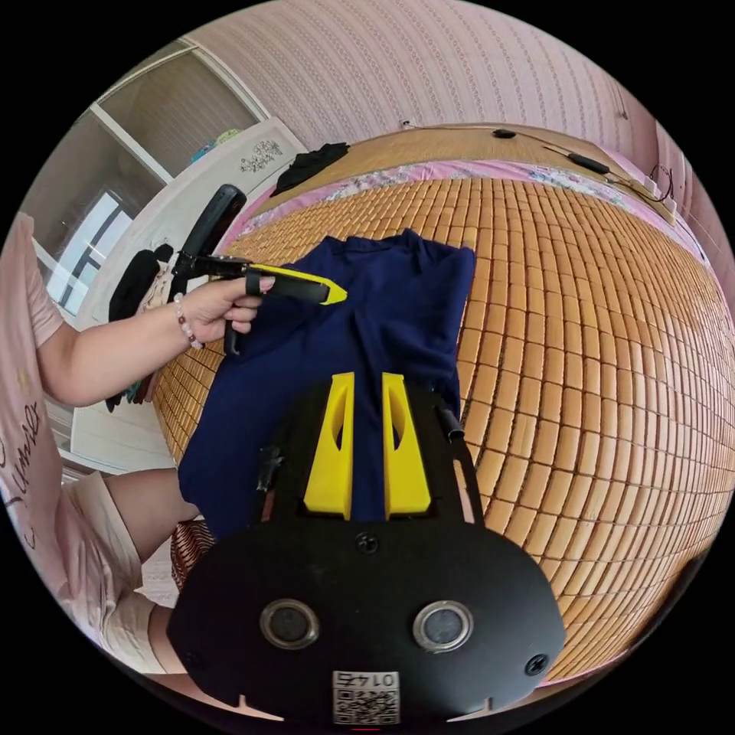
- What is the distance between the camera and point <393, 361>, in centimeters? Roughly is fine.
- ~24 cm
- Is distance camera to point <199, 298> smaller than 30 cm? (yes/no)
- Yes
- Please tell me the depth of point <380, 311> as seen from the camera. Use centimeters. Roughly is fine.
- ~28 cm
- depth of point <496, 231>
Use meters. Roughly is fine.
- ~0.26 m
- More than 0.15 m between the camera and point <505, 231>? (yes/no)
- Yes
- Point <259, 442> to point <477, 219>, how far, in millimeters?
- ~493 mm
